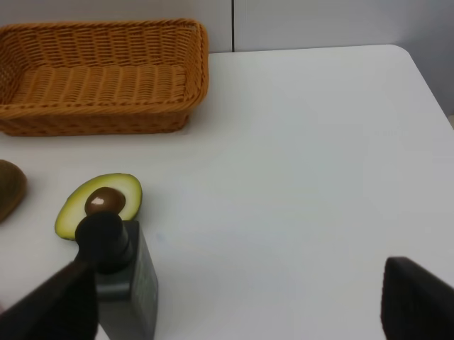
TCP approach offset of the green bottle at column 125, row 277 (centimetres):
15.4
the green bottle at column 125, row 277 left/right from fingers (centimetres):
left: 7.5
